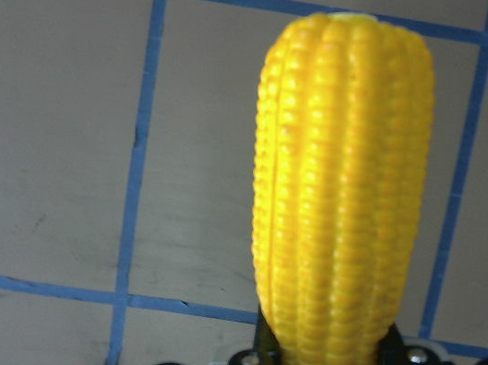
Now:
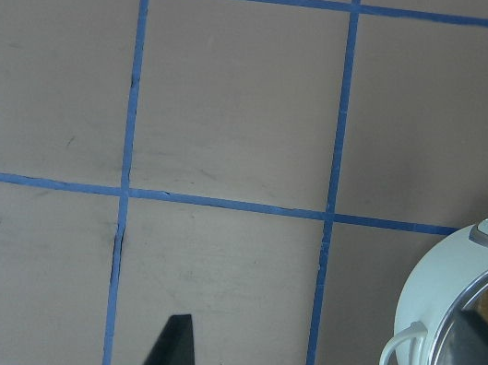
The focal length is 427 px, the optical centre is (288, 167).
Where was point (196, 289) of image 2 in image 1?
out of view
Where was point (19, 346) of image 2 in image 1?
out of view
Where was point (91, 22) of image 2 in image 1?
[72, 40]
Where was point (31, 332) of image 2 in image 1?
out of view
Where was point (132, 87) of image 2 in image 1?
[135, 144]
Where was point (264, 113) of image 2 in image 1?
hidden
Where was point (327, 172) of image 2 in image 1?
[424, 283]
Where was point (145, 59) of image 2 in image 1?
[156, 102]
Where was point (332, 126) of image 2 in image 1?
[438, 217]
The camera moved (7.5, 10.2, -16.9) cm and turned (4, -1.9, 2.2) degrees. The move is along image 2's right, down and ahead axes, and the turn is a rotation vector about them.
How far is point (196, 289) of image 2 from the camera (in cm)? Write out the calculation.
In image 1: out of view, so can't triangulate
Estimated depth: about 49.8 cm
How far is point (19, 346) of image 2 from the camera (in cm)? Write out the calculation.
In image 1: out of view, so can't triangulate
Estimated depth: about 50.9 cm
